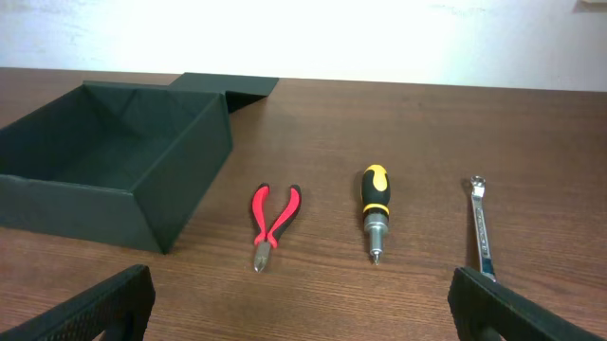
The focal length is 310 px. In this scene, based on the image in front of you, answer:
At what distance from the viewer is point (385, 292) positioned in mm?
257

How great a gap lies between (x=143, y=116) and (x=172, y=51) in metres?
0.264

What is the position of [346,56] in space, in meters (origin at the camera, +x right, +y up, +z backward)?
(0.086, 0.212, -0.574)

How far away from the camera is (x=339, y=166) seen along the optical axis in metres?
0.390

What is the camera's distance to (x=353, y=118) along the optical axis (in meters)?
0.483

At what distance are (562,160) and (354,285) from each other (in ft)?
1.106

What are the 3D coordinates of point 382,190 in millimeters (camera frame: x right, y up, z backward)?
(83, -22, -312)

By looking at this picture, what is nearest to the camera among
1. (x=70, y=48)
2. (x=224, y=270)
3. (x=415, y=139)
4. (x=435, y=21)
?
(x=224, y=270)

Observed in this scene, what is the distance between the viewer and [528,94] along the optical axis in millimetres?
541

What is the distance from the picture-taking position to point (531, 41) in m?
0.513

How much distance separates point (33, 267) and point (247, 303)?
0.206 m

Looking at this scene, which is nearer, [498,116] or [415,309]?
[415,309]

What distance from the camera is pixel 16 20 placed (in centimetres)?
62.3

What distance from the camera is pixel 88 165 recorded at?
15.64 inches

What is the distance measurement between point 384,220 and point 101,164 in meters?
0.361

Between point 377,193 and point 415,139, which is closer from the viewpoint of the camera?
point 377,193

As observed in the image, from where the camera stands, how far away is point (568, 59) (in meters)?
0.523
